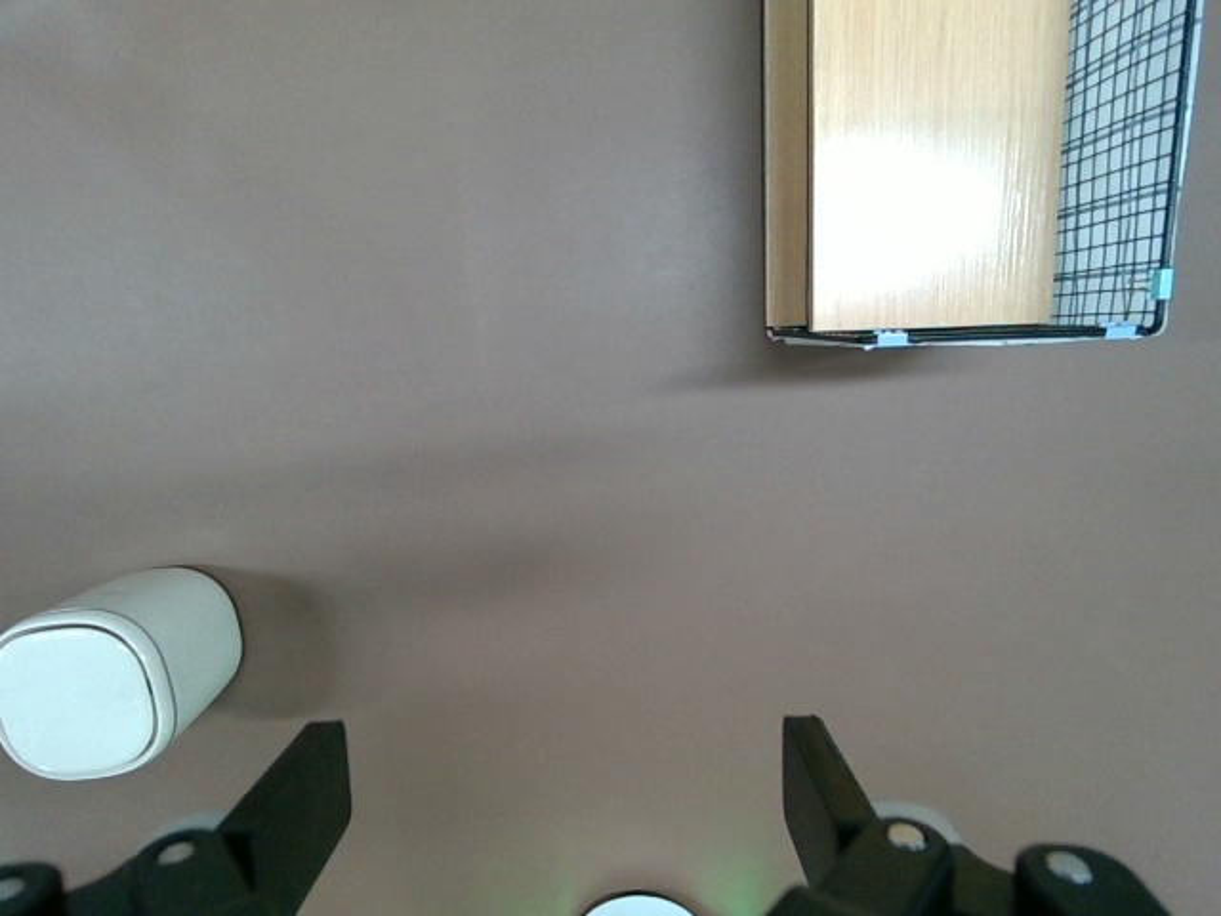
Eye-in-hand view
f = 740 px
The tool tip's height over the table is 49.1 centimetres.
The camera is 63.4 centimetres above the table.
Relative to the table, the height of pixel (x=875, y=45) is 15.1 centimetres.
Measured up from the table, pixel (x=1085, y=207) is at 16.7 centimetres.
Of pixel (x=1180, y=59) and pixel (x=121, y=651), pixel (x=121, y=651) is lower.
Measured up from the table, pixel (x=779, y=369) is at 0.0 centimetres.
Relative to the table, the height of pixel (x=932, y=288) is 15.3 centimetres.
